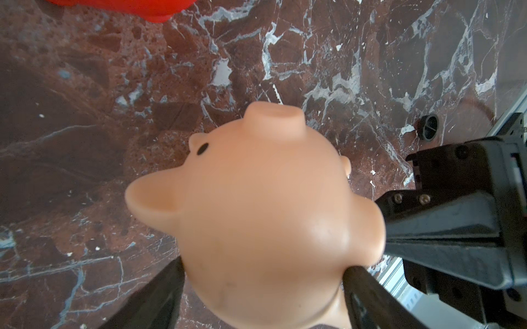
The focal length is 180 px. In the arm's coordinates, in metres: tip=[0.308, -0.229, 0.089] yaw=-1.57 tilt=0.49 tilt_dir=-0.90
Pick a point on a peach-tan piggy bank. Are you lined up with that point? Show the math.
Peach-tan piggy bank: pixel (264, 215)
Spot straight below the gripper: (262, 268)
Gap right in the image ≈ -0.006 m
Gap up in the image ≈ 0.036 m
Image right, in the arm's axes = (cos(yaw), sin(yaw)) = (cos(-1.57), sin(-1.57)) = (0.001, -1.000)
Image up, in the arm's axes = (-sin(yaw), cos(yaw)) = (1.000, 0.001)
Move = gap right × image right + gap up × image up = -0.006 × (0.001, -1.000) + 0.036 × (1.000, 0.001) = (0.036, 0.006) m
Target = tip + move = (0.308, -0.229) + (0.036, 0.006) = (0.344, -0.223) m
Distance to move = √(0.036² + 0.006²) = 0.036 m
Lined up (within 0.02 m)? 0.036 ≥ 0.02, so no
